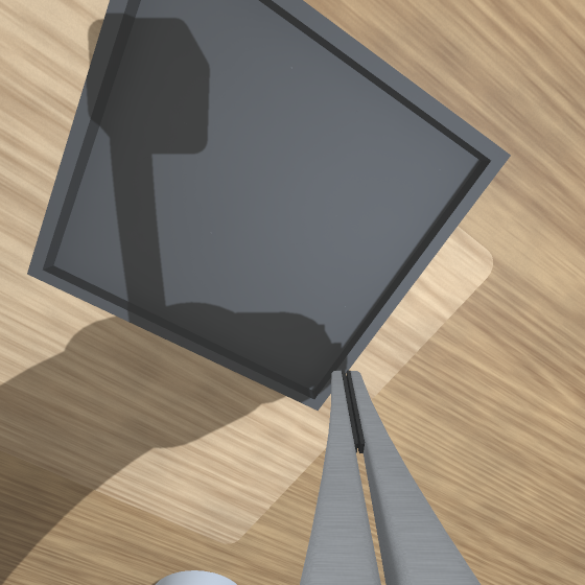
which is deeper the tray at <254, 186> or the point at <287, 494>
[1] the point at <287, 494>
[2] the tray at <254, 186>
[1] the point at <287, 494>
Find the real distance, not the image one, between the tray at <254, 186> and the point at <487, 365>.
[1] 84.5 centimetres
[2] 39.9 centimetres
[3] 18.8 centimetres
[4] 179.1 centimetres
[3] 18.8 centimetres
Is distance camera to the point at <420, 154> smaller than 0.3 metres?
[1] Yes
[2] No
[1] Yes
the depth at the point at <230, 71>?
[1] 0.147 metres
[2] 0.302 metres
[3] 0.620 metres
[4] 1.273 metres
[1] 0.147 metres
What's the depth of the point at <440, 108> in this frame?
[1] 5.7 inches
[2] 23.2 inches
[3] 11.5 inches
[1] 5.7 inches
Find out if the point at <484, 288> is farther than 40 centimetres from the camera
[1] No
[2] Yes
[1] No
